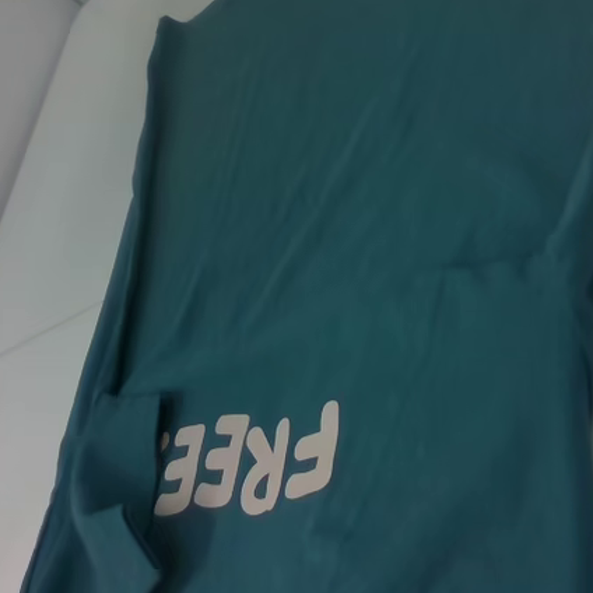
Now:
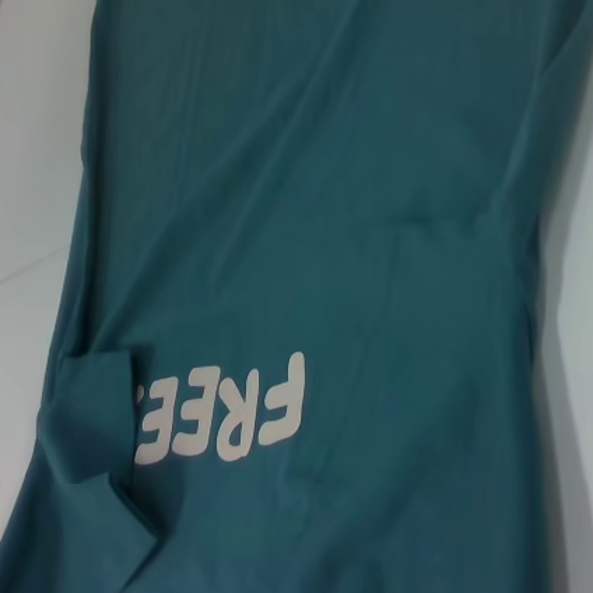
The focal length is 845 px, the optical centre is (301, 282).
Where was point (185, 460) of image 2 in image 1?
[207, 512]
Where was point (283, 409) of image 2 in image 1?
[313, 460]
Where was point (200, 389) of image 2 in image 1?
[227, 438]
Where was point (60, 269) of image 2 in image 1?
[96, 314]
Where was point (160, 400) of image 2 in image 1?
[185, 448]
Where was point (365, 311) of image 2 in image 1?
[407, 357]
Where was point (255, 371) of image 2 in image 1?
[285, 420]
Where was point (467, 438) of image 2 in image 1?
[515, 495]
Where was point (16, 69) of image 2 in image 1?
[70, 123]
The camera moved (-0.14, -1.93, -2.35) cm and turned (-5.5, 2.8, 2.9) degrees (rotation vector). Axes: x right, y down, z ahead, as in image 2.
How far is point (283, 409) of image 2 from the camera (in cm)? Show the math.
Same point in image 1: (313, 460)
Lens distortion: small
With the camera's turn undone = (313, 460) rotated by (5.5, -2.8, -2.9) degrees = (279, 377)
Parallax in y = 377 - 409 = -32 px
Pixels from centre = 377 - 282 = 95 px
Depth = (focal length × move down - pixels from centre × move ahead) / parallax = (845 × (-1.93) - 95 × (-2.35)) / (-32) = (-1630.85 - (-223.25)) / (-32) = -1407.6 / (-32) = 44.0 cm
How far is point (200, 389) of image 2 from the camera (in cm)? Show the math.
Same point in image 1: (227, 438)
Lens distortion: small
With the camera's turn undone = (227, 438) rotated by (5.5, -2.8, -2.9) degrees = (192, 360)
Parallax in y = 360 - 389 = -29 px
Pixels from centre = 360 - 282 = 78 px
Depth = (focal length × move down - pixels from centre × move ahead) / parallax = (845 × (-1.93) - 78 × (-2.35)) / (-29) = (-1630.85 - (-183.3)) / (-29) = -1447.55 / (-29) = 49.9 cm
